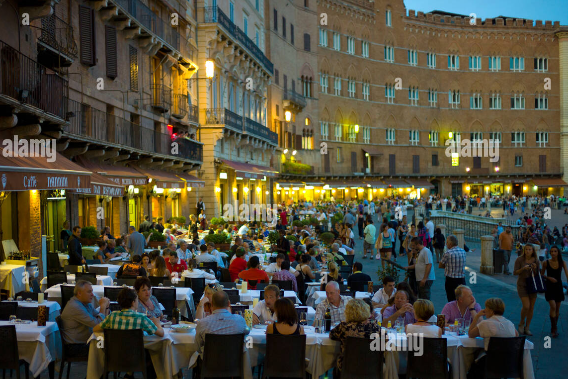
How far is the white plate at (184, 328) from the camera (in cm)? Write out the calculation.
Opposite edges: (170, 328), (195, 328)
Real span ≈ 29.0 cm
Apparent span = 195 − 170 = 25 px
Focal length ≈ 660 px
Depth = focal length × real span ÷ apparent span = 660 × 29.0 ÷ 25 = 765.6 cm
